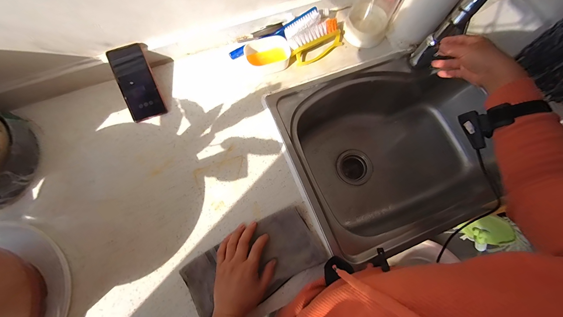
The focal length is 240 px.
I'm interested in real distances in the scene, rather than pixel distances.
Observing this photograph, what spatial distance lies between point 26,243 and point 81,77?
1.162 ft

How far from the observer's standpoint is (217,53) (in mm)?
599

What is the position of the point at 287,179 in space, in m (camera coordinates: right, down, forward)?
(0.014, 0.045, 0.515)

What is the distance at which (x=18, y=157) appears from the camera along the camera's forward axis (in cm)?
46.1

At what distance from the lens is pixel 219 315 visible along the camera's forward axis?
394 mm

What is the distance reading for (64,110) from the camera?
54.8 centimetres

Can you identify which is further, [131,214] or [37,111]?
[37,111]

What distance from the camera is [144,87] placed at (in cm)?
53.5

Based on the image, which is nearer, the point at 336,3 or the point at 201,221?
the point at 201,221

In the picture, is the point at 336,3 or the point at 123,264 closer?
the point at 123,264

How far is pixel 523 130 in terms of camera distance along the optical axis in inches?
14.30

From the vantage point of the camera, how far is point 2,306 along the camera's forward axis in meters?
0.33

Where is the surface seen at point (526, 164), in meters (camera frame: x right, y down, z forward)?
(0.358, 0.009, 0.351)

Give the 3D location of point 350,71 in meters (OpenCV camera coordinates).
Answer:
(0.171, -0.216, 0.597)

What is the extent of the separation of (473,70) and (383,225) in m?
0.43

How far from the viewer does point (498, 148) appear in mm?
394

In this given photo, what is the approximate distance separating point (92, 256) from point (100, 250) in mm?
18

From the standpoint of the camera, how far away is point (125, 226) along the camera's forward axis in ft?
1.55

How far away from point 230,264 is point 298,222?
147 mm

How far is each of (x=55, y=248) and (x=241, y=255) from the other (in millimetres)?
351

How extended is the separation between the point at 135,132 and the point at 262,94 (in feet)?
0.97
